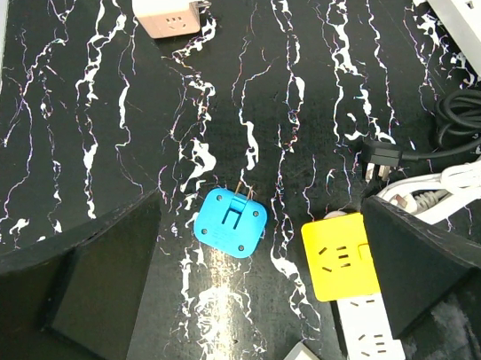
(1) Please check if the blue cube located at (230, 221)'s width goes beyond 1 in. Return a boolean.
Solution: true
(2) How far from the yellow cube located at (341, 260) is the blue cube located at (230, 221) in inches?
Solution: 4.9 in
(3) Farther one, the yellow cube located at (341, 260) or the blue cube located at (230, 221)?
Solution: the blue cube
